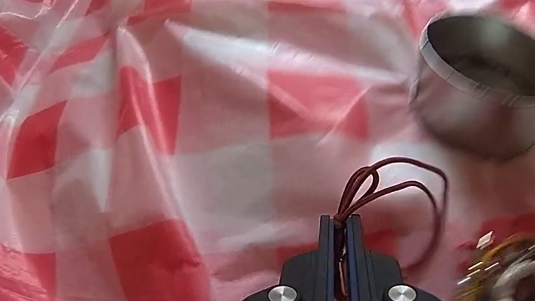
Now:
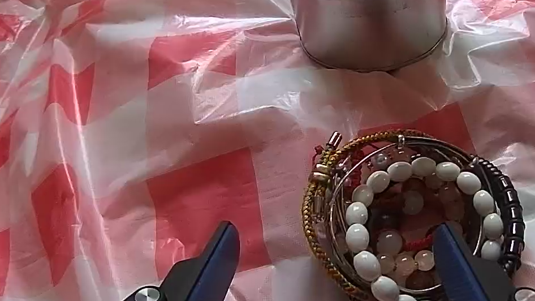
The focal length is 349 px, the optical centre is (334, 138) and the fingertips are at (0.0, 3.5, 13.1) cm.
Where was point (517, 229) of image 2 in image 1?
out of view
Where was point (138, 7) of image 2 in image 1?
[235, 19]
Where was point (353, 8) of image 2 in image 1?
[488, 98]
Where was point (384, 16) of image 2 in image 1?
[511, 112]
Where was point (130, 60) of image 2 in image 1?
[237, 91]
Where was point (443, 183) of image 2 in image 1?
out of view
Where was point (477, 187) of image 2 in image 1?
out of view
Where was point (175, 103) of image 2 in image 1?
[307, 164]
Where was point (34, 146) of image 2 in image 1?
[106, 171]
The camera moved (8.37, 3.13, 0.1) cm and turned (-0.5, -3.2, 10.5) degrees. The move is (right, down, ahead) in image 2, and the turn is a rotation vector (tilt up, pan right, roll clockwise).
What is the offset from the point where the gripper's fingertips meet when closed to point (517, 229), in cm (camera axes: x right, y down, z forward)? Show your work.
Same point in image 1: out of view, so can't triangulate
Depth ≈ 11.3 cm
Right of the camera ≈ 6.8 cm
Down from the camera ≈ 3.4 cm
From the fingertips = (right, down, depth) - fingertips = (6.8, 3.4, 11.3) - (0.0, 3.5, 13.1) = (6.8, -0.1, -1.8) cm
Between the fingers? no
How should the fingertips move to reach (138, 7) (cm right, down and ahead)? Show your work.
Same point in image 1: (235, 19)
Lens distortion: too large to triangulate
Depth ≈ 23.1 cm
Right of the camera ≈ -15.5 cm
Down from the camera ≈ -10.4 cm
From the fingertips = (right, down, depth) - fingertips = (-15.5, -10.4, 23.1) - (0.0, 3.5, 13.1) = (-15.5, -13.9, 10.0) cm
Between the fingers? no
